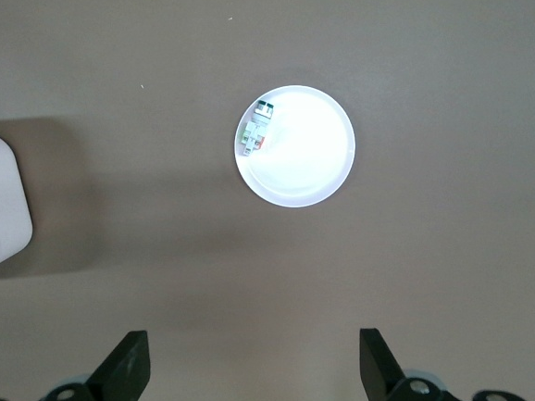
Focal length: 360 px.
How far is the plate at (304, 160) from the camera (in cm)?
55.0
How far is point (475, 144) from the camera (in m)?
0.56
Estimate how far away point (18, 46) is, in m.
0.53
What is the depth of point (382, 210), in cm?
58.2
